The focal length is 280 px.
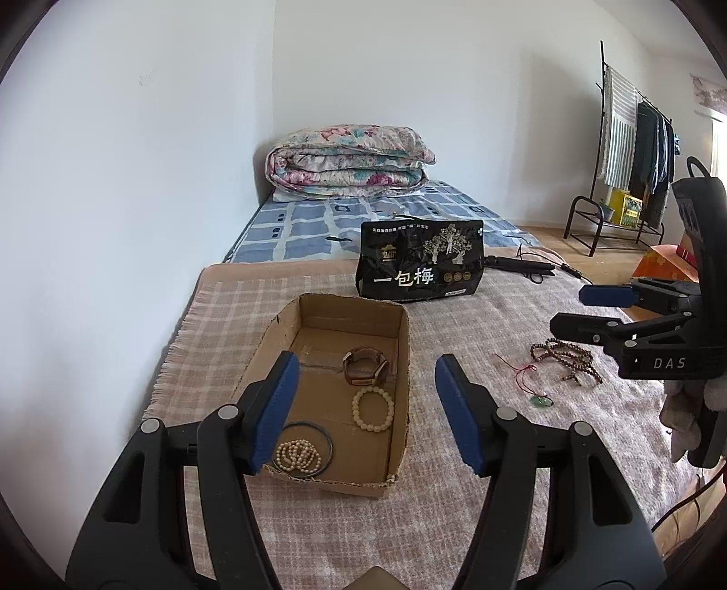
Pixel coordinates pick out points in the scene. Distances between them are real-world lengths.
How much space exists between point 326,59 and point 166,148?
4.293ft

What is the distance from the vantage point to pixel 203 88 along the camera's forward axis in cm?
45.9

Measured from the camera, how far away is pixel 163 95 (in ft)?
1.02

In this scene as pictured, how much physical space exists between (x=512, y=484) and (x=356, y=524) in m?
0.24

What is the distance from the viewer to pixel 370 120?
141.8cm

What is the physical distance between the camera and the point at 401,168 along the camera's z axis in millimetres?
1170

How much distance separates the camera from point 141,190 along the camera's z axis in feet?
1.03

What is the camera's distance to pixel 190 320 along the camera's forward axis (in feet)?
1.41

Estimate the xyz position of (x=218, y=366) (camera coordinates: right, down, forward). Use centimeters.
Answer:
(-21.2, 11.6, 35.7)

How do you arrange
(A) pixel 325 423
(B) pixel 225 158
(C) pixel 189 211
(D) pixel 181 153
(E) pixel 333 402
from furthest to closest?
(B) pixel 225 158 → (C) pixel 189 211 → (D) pixel 181 153 → (E) pixel 333 402 → (A) pixel 325 423

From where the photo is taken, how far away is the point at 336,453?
257 millimetres

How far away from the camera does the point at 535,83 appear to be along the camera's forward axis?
52.04 inches

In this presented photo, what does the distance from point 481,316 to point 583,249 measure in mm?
1880

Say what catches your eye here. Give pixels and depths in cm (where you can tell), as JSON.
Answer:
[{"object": "dark ring bangle", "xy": [328, 441]}, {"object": "clothes rack", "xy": [632, 149]}, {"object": "open cardboard box", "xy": [404, 363], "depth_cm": 32.4}, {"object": "red-cord green pendant", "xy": [541, 401]}, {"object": "cream bead bracelet", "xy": [372, 409]}, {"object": "black snack bag", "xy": [420, 260], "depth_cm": 48.0}]

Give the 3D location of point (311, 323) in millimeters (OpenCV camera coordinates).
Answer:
(-82, 59, 430)

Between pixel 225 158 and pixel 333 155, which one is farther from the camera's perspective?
pixel 333 155

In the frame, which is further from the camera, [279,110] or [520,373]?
[279,110]

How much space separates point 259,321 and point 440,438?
335 millimetres
